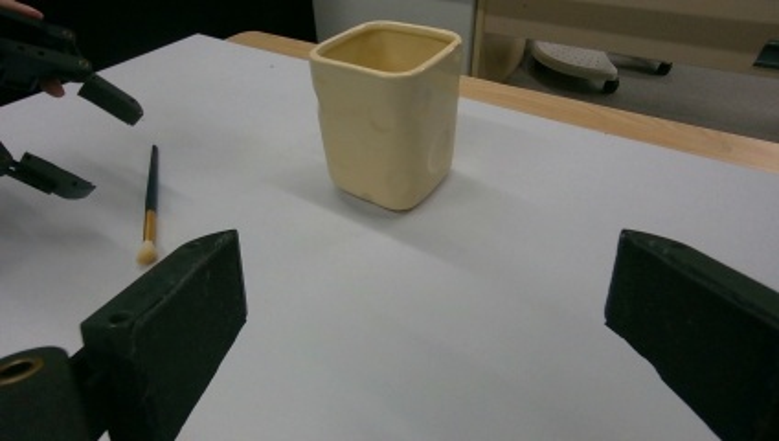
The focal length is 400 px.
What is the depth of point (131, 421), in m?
0.061
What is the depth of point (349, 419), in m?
0.192
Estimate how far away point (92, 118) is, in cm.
43.3
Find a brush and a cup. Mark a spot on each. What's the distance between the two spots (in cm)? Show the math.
Brush: pixel (149, 208), depth ~ 30.7 cm
Cup: pixel (390, 111), depth ~ 23.5 cm
Difference in the image plane ~ 19.4 cm
Depth difference = 30.7 - 23.5 = 7.2 cm
Distance = sqrt(difference in the image plane**2 + depth difference**2) = sqrt(19.4**2 + 7.2**2) = 20.7 cm
